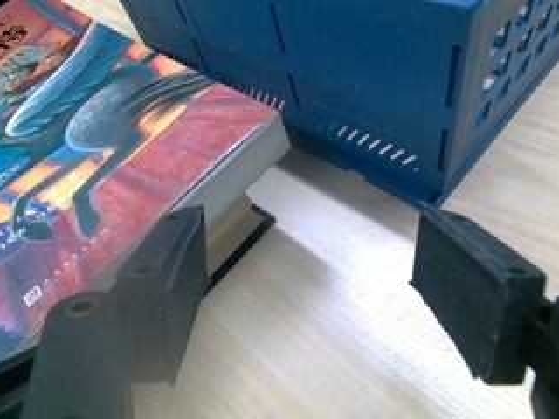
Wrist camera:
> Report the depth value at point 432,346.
145 millimetres
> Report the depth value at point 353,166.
197 millimetres
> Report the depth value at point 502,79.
159 millimetres
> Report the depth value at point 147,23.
262 millimetres
